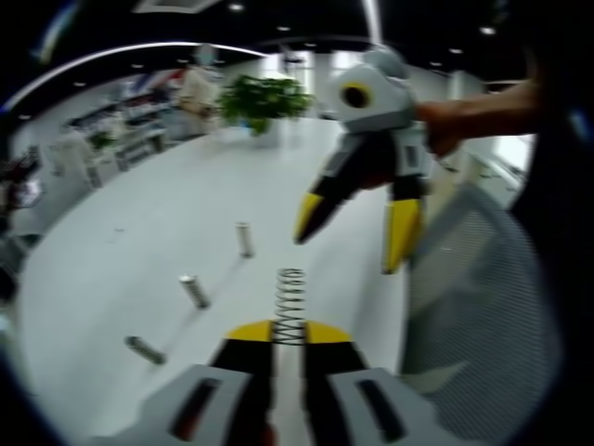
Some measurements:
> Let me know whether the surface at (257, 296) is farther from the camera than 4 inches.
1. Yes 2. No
1
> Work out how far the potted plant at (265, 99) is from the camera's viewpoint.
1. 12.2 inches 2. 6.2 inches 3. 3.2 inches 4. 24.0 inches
4
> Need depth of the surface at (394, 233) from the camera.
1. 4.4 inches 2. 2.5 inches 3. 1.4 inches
1
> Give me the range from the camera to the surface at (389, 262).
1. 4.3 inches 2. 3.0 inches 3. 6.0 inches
1
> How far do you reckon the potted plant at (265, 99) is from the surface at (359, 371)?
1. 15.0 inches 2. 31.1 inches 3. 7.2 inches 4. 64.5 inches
2
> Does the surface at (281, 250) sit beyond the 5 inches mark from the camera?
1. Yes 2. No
1
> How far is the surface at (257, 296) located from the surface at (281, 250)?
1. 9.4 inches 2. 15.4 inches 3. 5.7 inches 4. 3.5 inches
4
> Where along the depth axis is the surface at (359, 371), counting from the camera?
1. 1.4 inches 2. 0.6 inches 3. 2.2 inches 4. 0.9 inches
3
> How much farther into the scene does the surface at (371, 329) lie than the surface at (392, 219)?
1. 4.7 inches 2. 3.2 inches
2
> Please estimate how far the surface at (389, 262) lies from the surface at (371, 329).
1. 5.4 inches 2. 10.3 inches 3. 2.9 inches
1
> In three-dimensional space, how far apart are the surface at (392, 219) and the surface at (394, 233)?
0.4 inches
